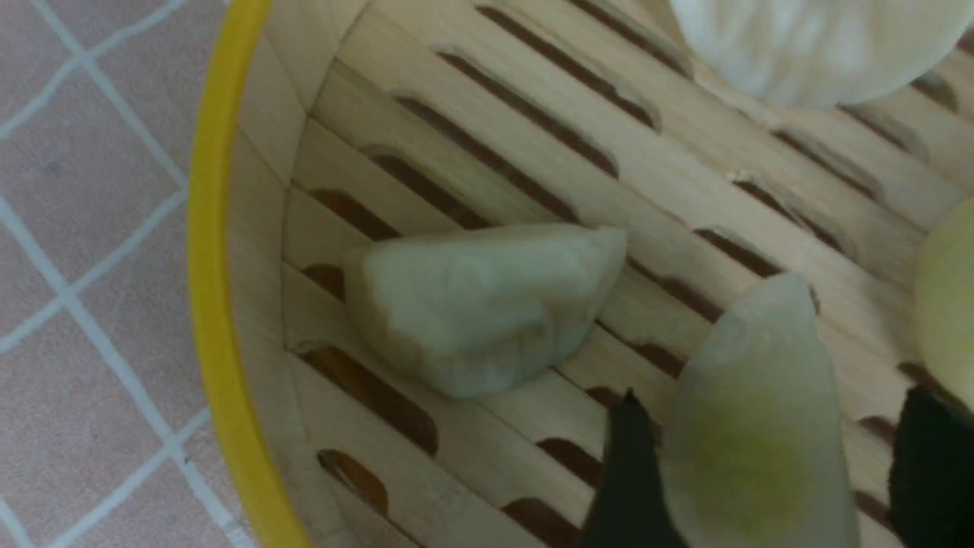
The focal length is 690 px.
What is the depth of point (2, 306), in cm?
18.9
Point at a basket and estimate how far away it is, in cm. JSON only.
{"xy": [411, 116], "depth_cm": 17.1}
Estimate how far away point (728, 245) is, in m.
0.165
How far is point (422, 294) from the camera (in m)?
0.151
